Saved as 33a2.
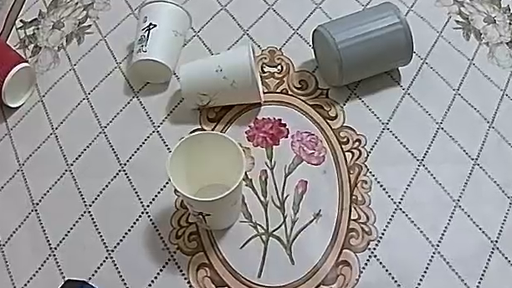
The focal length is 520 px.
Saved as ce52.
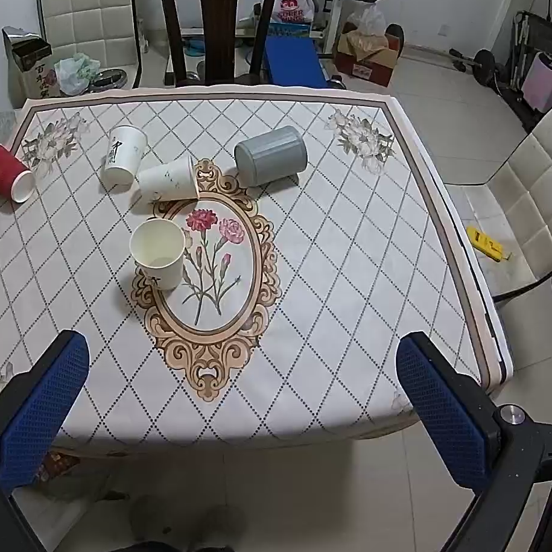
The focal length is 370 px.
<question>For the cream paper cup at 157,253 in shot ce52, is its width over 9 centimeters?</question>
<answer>No.</answer>
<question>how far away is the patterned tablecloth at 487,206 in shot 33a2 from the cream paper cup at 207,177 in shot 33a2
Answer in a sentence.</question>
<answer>I get 30.9 centimeters.</answer>
